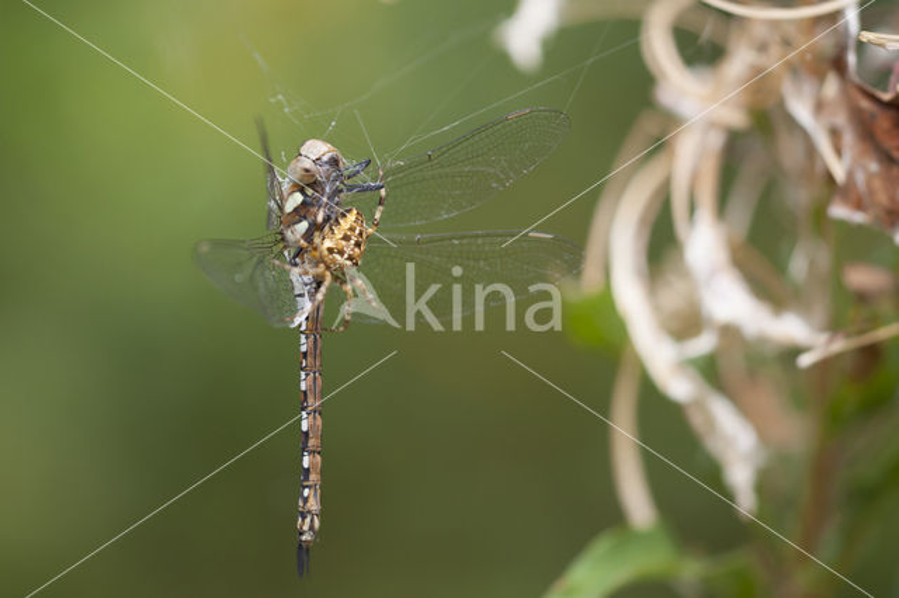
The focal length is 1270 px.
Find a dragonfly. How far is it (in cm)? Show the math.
Position in the image: (381, 260)
Endpoints: (271, 323), (562, 113)
Span in the image = sqrt((562 - 271)^2 + (323 - 113)^2) = 359 px
True span: about 5.2 cm
Distance = focal length * true span / span in the image = 1270 * 5.2 / 359 = 18.4 cm
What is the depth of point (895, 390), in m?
0.17
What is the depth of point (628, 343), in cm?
19.2
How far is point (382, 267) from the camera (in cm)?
19.2
